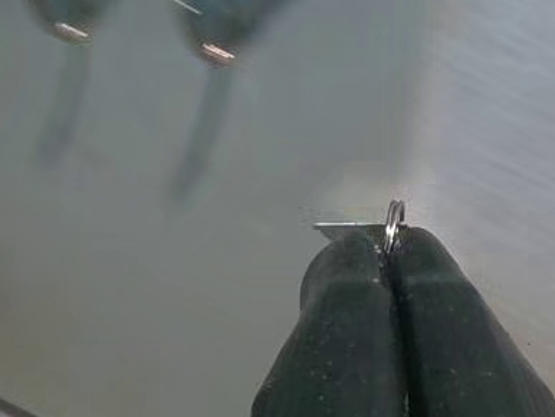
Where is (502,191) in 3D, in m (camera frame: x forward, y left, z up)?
(0.138, -0.055, 0.004)

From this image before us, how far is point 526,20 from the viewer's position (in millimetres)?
128

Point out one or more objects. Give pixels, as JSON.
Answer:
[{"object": "small metal key ring", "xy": [390, 226]}]

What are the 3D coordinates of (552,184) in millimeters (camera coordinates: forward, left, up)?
(132, -65, 6)

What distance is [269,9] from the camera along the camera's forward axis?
0.161 metres

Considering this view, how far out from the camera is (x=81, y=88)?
0.201 metres

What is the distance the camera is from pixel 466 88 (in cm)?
13.7

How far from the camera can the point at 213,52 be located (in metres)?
0.172

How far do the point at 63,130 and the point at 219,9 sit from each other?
0.072 metres

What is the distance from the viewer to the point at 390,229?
0.095m

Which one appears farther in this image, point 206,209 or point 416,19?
point 206,209

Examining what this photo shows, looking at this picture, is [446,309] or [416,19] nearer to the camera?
[446,309]

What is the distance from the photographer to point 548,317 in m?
0.137

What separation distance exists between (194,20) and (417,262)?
0.123 m

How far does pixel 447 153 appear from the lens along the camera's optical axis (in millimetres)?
142

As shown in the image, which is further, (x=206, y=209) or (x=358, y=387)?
(x=206, y=209)
